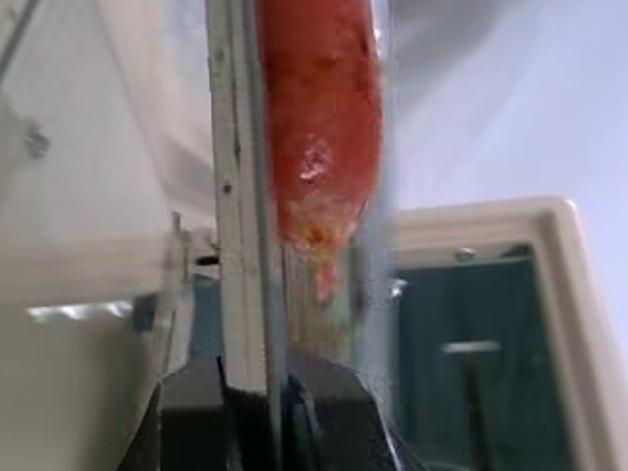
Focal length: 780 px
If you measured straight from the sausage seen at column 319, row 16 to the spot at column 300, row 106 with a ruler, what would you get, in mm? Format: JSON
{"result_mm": 13}
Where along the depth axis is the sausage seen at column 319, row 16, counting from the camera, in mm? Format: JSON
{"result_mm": 105}
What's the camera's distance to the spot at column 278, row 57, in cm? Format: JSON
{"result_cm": 9.9}
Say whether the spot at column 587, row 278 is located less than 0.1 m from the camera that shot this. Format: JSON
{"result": false}
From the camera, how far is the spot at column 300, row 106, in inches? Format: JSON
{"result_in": 4.0}
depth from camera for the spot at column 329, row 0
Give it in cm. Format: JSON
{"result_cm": 10.7}
